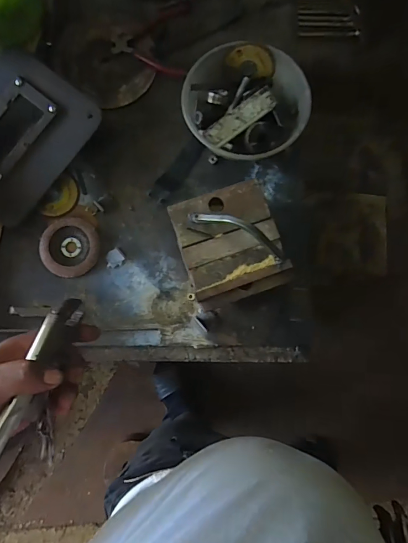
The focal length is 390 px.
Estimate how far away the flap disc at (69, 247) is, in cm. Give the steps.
Edge pixels: (68, 216), (68, 278)
Actual size ~ 9.0 cm
Apparent size = 278 - 216 = 62 px
Depth = focal length * actual size / apparent size = 390 * 9.0 / 62 = 56.6 cm
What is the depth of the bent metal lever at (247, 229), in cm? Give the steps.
Edge pixels: (190, 215), (284, 256)
Actual size ~ 13.1 cm
Apparent size = sqrt((284 - 190)**2 + (256 - 215)**2) = 103 px
Depth = focal length * actual size / apparent size = 390 * 13.1 / 103 = 49.6 cm
